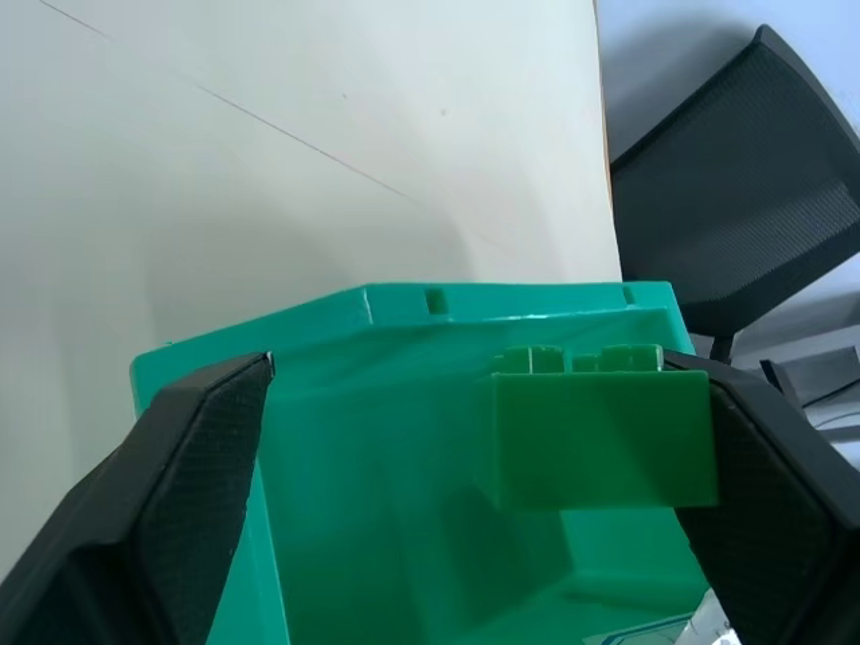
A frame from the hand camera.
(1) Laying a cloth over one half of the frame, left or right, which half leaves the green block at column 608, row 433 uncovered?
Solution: left
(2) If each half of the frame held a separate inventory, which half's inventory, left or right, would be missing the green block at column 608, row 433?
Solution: left
